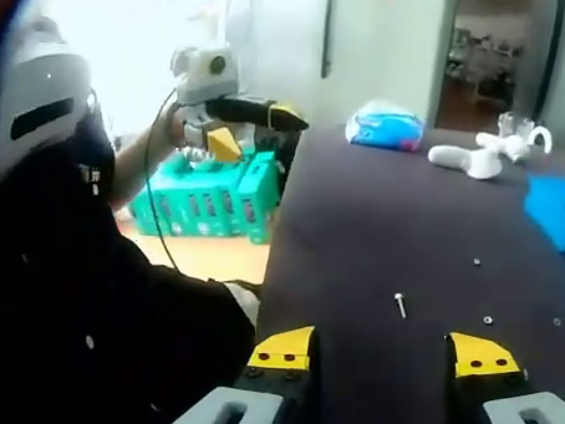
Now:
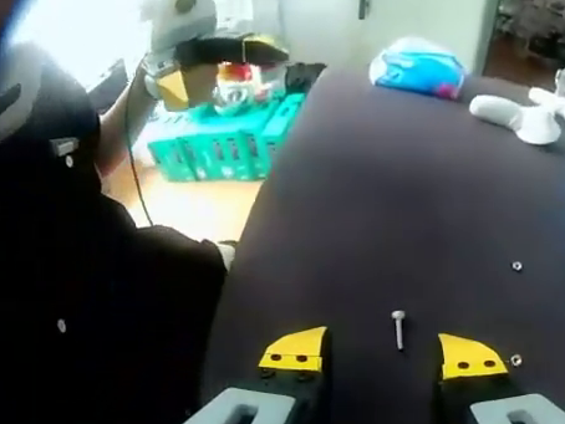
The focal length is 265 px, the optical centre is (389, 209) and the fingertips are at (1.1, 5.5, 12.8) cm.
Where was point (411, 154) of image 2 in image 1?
[388, 195]
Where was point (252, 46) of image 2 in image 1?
[276, 113]
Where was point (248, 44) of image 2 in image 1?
[273, 111]
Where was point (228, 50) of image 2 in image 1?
[255, 113]
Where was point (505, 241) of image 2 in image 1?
[466, 248]
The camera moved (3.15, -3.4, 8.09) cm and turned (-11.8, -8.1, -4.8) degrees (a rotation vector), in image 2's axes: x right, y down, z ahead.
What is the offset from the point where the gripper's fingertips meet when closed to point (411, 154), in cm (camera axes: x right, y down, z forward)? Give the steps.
Same point in image 1: (388, 195)
Lens distortion: small
Without the rotation = (388, 195) rotated by (11.8, 8.1, 4.8) degrees = (430, 140)
Disparity in x = 430 − 411 = 19 px
Pixels from centre = 430 − 389 = 41 px
Depth = (focal length × move right − pixels from centre × move ahead) / disparity = (265 × 3.15 − 41 × 8.09) / 19 = (834.75 − 331.69) / 19 = 503.06 / 19 = 26.5 cm
Right of the camera = (x − centre x) × depth / focal length = (411 − 389) × 26.5 / 265 = 2.2 cm
Down from the camera = (y − centre y) × depth / focal length = (154 − 209) × 26.5 / 265 = -5.5 cm
From the fingertips = (right, down, depth) − fingertips = (2.2, -5.5, 26.5) − (1.1, 5.5, 12.8) = (1.1, -11.0, 13.7) cm
Between the fingers? no
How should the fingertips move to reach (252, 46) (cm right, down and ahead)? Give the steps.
Same point in image 1: (276, 113)
Lens distortion: too large to triangulate
Depth by eye ≈ 16.9 cm
Right of the camera ≈ -11.6 cm
Down from the camera ≈ -13.8 cm
From the fingertips = (right, down, depth) − fingertips = (-11.6, -13.8, 16.9) − (1.1, 5.5, 12.8) = (-12.7, -19.3, 4.1) cm
Between the fingers? no
